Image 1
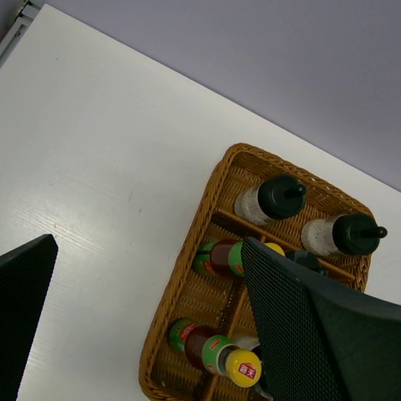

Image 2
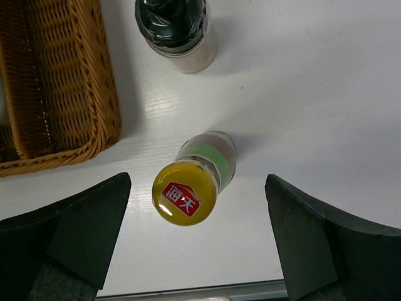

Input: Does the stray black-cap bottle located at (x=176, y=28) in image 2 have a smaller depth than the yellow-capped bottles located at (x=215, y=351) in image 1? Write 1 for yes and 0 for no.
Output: 1
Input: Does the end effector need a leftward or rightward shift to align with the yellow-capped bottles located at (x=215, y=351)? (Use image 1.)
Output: right
